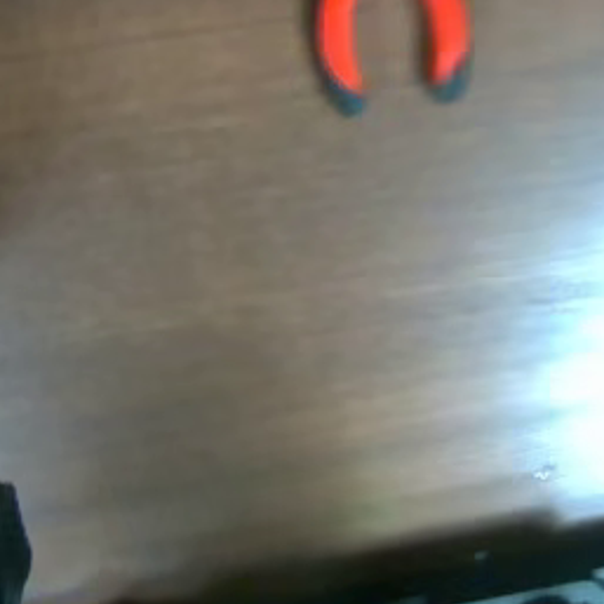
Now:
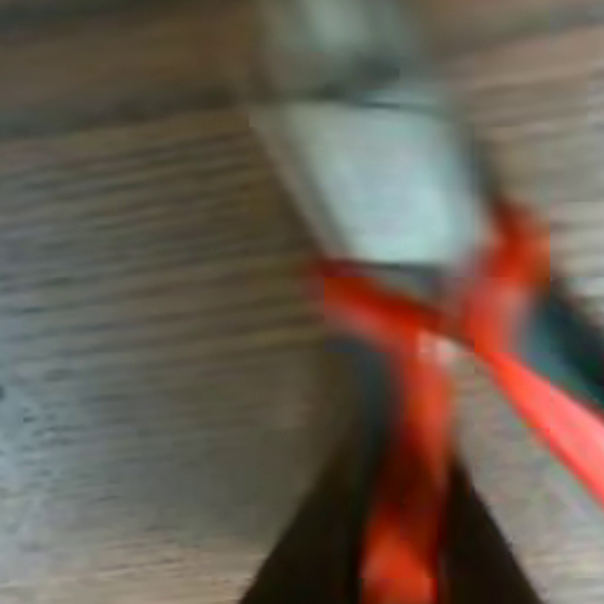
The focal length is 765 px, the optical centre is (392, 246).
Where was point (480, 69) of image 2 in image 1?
out of view
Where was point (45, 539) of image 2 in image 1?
out of view
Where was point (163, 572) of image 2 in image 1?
[153, 4]
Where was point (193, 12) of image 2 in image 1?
out of view
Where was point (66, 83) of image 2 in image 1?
out of view
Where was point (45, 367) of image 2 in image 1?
out of view
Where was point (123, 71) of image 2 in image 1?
out of view
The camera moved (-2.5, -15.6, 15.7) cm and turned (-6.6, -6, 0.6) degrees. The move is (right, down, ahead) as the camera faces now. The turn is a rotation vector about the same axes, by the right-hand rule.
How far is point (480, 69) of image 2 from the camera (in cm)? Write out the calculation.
Same point in image 1: out of view, so can't triangulate
Depth by eye ≈ 7.3 cm
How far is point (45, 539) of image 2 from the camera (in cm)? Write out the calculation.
Same point in image 1: out of view, so can't triangulate
Depth by eye ≈ 9.9 cm
